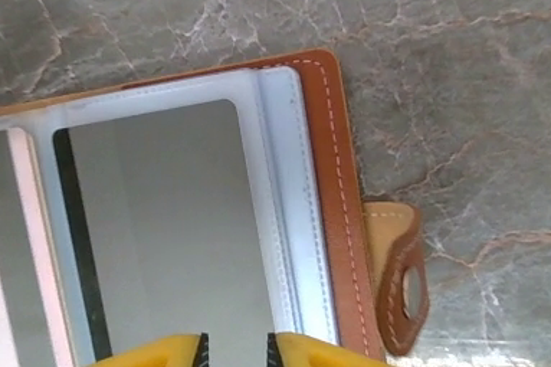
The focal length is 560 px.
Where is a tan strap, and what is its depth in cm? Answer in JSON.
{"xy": [392, 223], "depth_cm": 14.2}
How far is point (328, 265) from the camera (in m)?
0.143
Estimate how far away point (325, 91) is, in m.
0.140
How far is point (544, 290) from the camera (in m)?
0.138
